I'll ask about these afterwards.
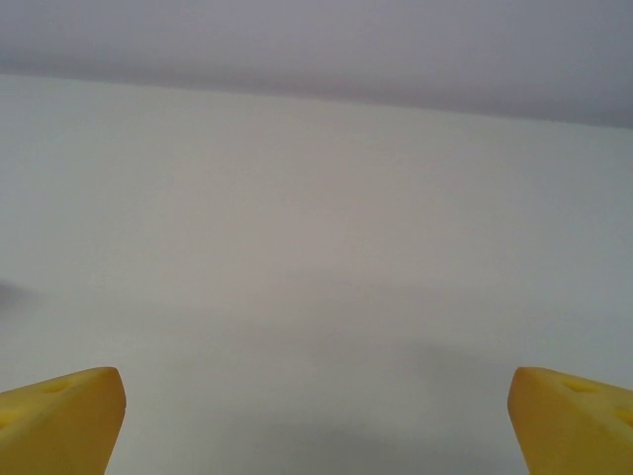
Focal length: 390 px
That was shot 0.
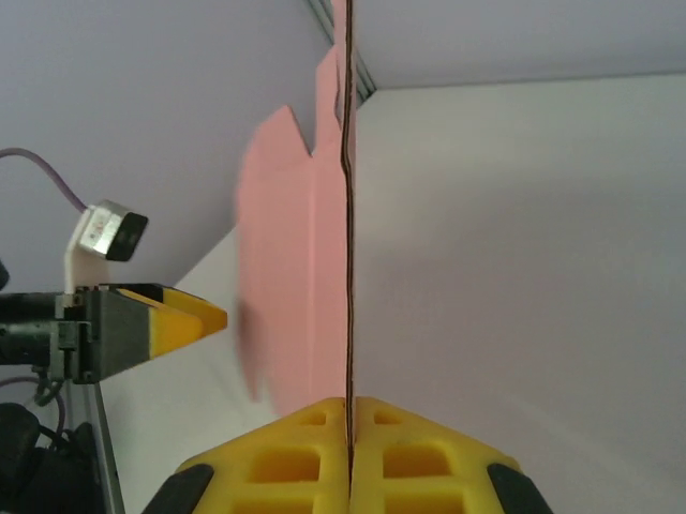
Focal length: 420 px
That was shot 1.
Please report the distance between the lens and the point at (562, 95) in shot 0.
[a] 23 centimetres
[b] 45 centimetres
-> [b] 45 centimetres
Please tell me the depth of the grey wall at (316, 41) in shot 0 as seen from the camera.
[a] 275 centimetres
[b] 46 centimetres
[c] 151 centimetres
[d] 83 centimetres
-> [b] 46 centimetres
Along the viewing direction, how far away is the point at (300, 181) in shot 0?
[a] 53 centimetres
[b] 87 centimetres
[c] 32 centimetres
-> [c] 32 centimetres
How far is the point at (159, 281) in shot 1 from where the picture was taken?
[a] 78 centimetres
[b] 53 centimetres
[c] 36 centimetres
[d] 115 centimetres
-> [a] 78 centimetres
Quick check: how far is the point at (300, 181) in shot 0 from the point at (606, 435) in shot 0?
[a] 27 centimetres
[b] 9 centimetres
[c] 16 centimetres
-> [a] 27 centimetres
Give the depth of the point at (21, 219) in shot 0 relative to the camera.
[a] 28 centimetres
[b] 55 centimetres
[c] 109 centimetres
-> [a] 28 centimetres
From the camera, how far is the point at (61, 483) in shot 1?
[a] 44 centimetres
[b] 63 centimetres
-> [a] 44 centimetres
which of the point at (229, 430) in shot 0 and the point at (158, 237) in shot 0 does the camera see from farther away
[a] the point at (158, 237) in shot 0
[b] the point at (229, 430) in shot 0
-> [a] the point at (158, 237) in shot 0
